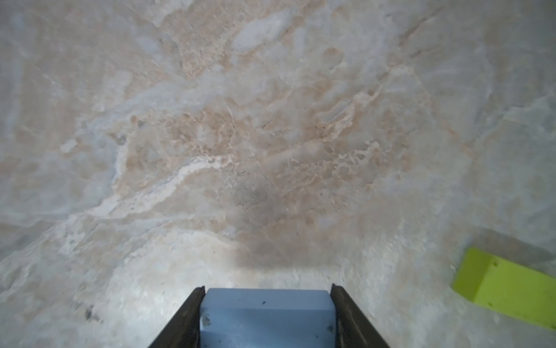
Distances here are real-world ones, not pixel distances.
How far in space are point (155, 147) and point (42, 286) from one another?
0.372ft

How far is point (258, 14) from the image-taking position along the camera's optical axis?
112 millimetres

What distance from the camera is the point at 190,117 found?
0.384 ft

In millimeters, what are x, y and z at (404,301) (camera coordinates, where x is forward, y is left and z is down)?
(132, -94, 72)

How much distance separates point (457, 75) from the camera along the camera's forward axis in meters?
0.118

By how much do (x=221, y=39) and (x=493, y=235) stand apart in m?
0.208

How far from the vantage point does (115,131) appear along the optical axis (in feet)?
0.383

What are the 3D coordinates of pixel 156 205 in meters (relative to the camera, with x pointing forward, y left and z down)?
(0.122, 0.070, 0.010)

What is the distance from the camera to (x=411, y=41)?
11.5cm

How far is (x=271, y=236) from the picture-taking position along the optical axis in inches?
4.95

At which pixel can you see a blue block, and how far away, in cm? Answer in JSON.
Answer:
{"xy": [266, 319], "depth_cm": 7.0}

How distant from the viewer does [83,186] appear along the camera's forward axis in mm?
120

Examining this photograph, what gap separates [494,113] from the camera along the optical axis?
12.0 centimetres

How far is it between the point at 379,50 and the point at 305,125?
0.059m

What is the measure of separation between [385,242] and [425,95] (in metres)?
0.088
